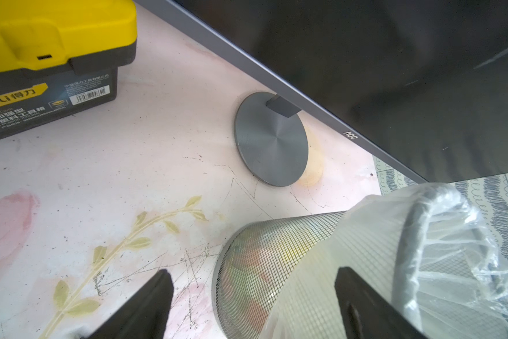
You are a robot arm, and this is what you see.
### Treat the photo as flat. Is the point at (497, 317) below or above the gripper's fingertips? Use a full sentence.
The point at (497, 317) appears below the gripper's fingertips in the photo.

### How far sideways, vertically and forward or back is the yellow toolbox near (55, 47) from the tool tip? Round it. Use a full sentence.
Reaching the yellow toolbox near (55, 47) means the fingers travel 15 cm left, 10 cm up and 10 cm forward.

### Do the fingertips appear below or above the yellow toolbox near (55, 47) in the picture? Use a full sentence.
In the picture, the fingertips are below the yellow toolbox near (55, 47).

